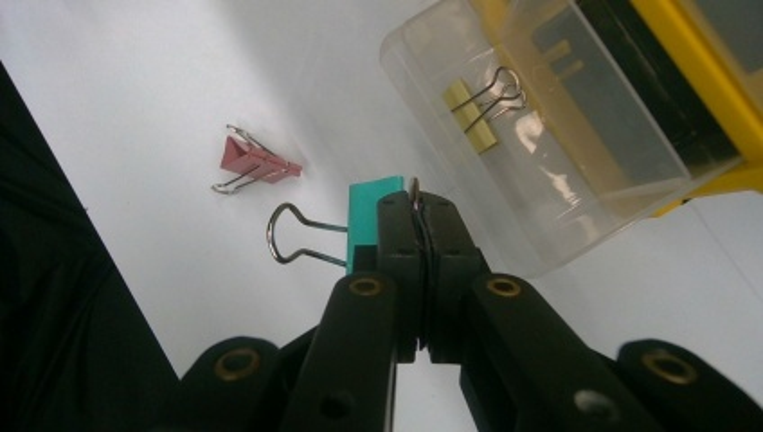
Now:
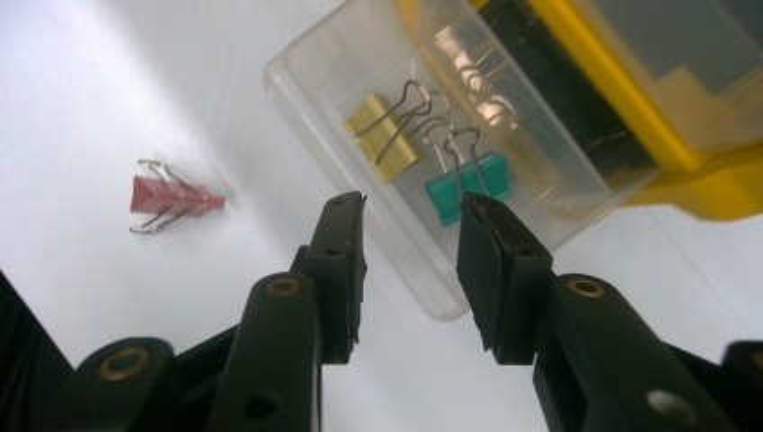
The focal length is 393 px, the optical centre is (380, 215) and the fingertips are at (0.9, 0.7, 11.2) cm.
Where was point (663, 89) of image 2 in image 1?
[754, 81]
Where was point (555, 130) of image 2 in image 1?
[640, 118]
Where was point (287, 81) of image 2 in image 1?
[401, 50]
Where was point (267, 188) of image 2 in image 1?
[339, 162]
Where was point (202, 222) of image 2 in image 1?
[275, 188]
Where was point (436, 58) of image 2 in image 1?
[515, 54]
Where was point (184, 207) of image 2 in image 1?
[267, 170]
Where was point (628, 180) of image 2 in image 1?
[705, 169]
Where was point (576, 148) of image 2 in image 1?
[662, 135]
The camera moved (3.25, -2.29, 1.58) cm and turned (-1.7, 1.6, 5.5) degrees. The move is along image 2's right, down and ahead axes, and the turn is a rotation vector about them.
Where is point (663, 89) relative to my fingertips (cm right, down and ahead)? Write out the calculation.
Same point in image 1: (754, 81)
Lens distortion: small
With the camera's turn undone = (754, 81) rotated by (1.7, -1.6, -5.5) degrees = (723, 37)
Disparity in x = 723 - 663 = 60 px
Pixels from centre = 723 - 380 = 343 px
Depth = (focal length * move right - pixels from centre * move ahead) / disparity = (393 * 3.25 - 343 * 1.58) / 60 = (1277.25 - 541.94) / 60 = 735.31 / 60 = 12.3 cm
Right of the camera ~ 9.0 cm
Down from the camera ~ -4.0 cm
Offset = (right, down, depth) - fingertips = (9.0, -4.0, 12.3) - (0.9, 0.7, 11.2) = (8.1, -4.7, 1.1) cm
Between the fingers? no
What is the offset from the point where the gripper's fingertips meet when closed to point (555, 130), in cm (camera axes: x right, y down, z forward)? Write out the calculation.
Same point in image 1: (640, 118)
Lens distortion: small
With the camera's turn undone = (640, 118) rotated by (1.7, -1.6, -5.5) degrees = (616, 84)
Disparity in x = 616 - 555 = 61 px
Pixels from centre = 616 - 380 = 236 px
Depth = (focal length * move right - pixels from centre * move ahead) / disparity = (393 * 3.25 - 236 * 1.58) / 61 = (1277.25 - 372.88) / 61 = 904.37 / 61 = 14.8 cm
Right of the camera = (x - centre x) * depth / focal length = (555 - 380) * 14.8 / 393 = 6.6 cm
Down from the camera = (y - centre y) * depth / focal length = (130 - 215) * 14.8 / 393 = -3.2 cm
Offset = (right, down, depth) - fingertips = (6.6, -3.2, 14.8) - (0.9, 0.7, 11.2) = (5.7, -3.9, 3.6) cm
Between the fingers? no
